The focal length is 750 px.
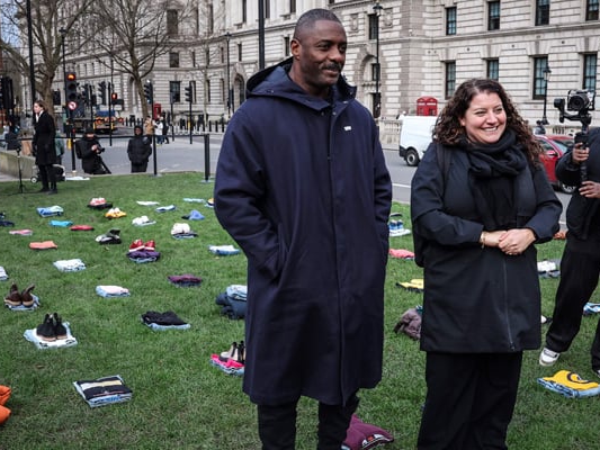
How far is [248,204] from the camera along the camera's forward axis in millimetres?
3124

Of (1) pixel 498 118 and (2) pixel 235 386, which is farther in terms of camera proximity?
(2) pixel 235 386

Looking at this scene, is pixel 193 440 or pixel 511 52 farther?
pixel 511 52

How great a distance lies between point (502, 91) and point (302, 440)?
89.5 inches

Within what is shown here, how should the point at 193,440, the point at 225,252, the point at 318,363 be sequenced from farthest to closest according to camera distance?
the point at 225,252 > the point at 193,440 > the point at 318,363

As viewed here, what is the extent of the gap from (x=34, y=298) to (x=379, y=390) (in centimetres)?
387

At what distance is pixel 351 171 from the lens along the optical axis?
3.21 meters

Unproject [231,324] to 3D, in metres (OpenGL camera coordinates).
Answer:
(-0.60, -0.88, -6.62)

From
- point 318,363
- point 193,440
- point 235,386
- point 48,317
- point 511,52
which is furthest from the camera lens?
point 511,52

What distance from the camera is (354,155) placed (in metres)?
3.24

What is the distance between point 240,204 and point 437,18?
5292 cm

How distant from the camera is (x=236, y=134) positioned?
3.14 m

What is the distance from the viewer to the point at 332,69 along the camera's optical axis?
3167mm

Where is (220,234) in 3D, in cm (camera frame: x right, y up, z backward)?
(-121, -14, -1138)

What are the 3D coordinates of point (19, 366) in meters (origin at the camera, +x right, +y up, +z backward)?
(-2.08, -1.05, -5.63)

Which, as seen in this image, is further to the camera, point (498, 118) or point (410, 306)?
point (410, 306)

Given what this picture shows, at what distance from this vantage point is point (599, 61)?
42.2 meters

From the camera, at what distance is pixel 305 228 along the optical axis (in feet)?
10.2

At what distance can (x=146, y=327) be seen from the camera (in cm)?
657

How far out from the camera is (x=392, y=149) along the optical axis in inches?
1503

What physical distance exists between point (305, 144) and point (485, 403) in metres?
1.65

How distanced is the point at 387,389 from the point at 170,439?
5.04 ft

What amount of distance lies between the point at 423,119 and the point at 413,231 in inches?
948
